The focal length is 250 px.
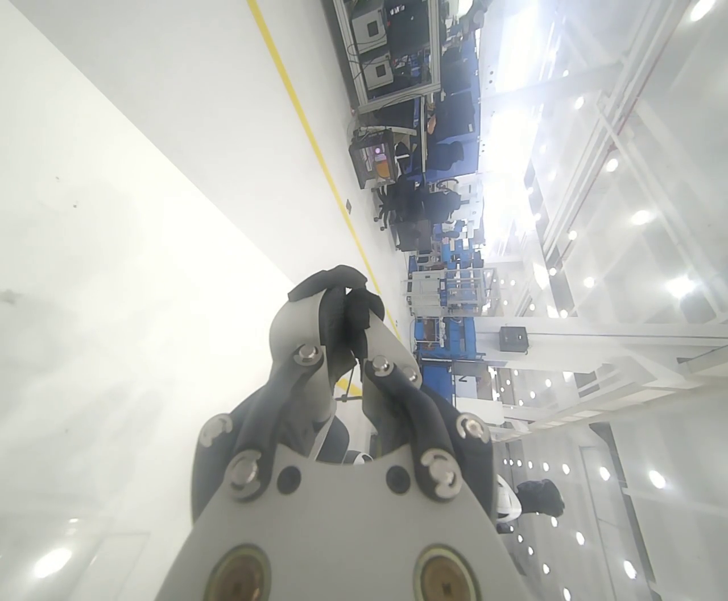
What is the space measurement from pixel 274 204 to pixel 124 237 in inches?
55.46

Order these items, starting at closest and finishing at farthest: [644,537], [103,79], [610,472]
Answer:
[103,79], [644,537], [610,472]

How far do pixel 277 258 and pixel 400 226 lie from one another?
3144 mm

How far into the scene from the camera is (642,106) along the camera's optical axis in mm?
5886

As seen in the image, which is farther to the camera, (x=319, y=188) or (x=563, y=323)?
(x=563, y=323)

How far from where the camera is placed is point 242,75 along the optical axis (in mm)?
1289

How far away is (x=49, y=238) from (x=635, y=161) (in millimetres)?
9709

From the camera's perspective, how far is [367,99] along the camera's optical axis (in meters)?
2.636

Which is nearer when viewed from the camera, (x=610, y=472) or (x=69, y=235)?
(x=69, y=235)

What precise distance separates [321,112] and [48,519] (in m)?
2.566

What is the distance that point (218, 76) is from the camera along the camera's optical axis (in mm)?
1160

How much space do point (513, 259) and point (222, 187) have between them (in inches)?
368.24

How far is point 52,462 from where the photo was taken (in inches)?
7.51

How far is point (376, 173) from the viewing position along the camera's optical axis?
2.908 metres

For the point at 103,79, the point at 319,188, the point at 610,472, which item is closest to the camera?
the point at 103,79

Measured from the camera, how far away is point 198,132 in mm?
1060

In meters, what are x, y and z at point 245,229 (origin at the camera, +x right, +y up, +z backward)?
(-0.539, 0.359, -1.311)

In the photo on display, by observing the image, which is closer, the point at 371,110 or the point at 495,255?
the point at 371,110

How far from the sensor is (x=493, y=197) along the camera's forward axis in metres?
8.226

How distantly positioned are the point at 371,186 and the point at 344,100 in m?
0.890

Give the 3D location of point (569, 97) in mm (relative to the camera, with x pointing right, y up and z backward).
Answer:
(6142, 5651, -7120)

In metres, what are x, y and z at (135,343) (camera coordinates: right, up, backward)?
(-0.207, -0.043, -0.244)

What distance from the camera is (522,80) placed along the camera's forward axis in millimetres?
7206
